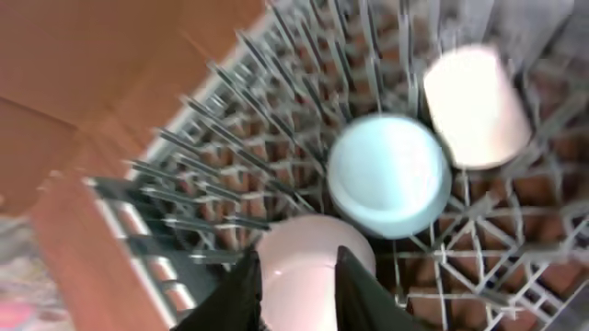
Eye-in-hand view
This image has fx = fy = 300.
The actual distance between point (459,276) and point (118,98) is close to 62 centimetres.
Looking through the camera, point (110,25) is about 51 centimetres away.
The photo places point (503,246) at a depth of 28 centimetres.
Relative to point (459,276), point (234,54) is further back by 16 centimetres.
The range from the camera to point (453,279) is 29 centimetres.
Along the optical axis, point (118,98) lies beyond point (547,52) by 25 centimetres.
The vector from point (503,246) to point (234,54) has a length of 41 centimetres.
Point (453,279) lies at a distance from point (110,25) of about 63 centimetres.
